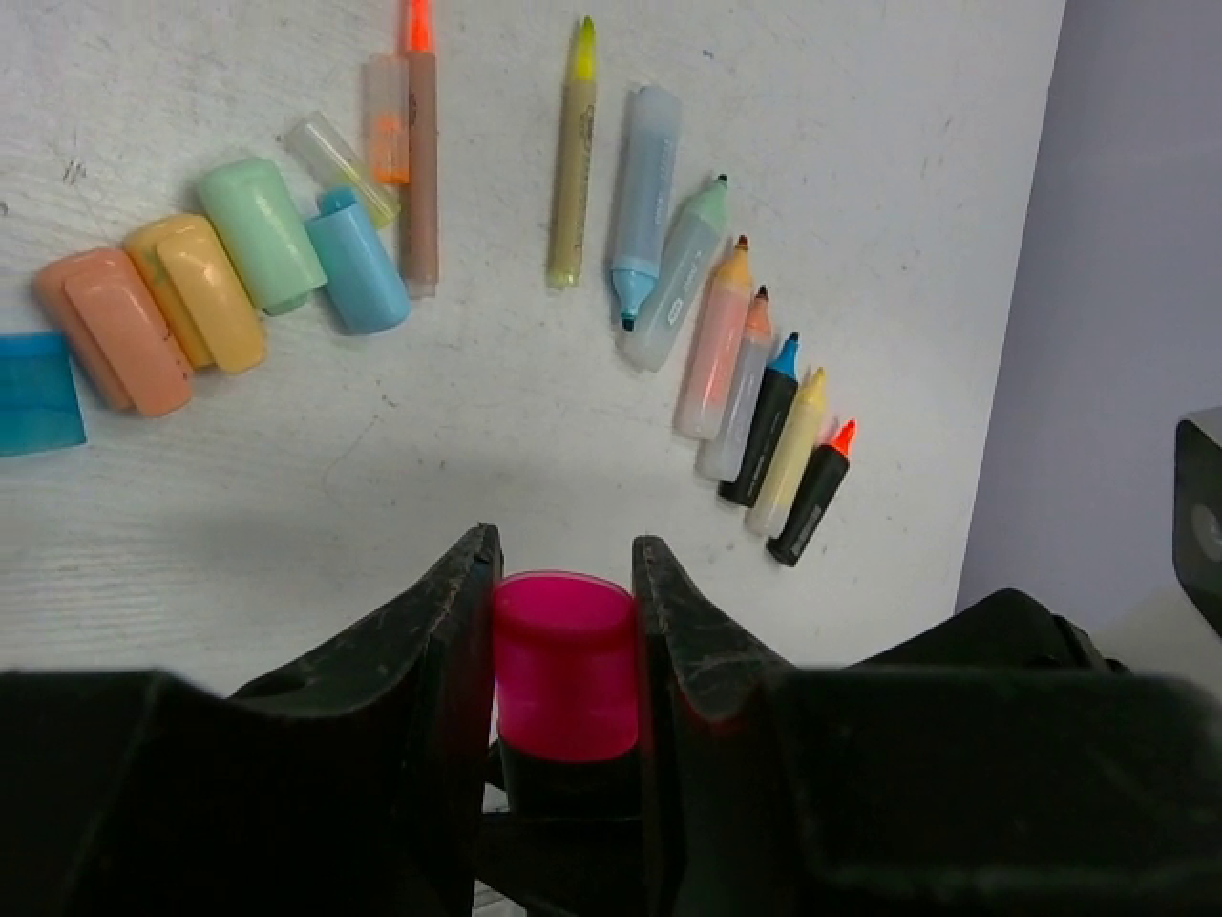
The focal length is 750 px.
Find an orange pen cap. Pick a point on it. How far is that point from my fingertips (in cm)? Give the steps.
Where the fingertips would meet: pixel (569, 550), depth ≈ 14.9 cm
Orange pen cap: pixel (96, 295), depth ≈ 19.2 cm
Forward = object depth - fingertip depth = 19.2 - 14.9 = 4.3 cm
Right of the fingertips ≈ -12.4 cm
Down from the fingertips ≈ -6.1 cm
Total distance = √(forward² + right² + down²) = √(4.3² + (-12.4)² + (-6.1)²) = 14.5 cm
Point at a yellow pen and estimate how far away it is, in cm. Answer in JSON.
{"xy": [579, 94], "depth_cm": 29.6}
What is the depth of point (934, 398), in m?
0.56
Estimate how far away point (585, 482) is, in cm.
33.8
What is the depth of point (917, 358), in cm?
52.9
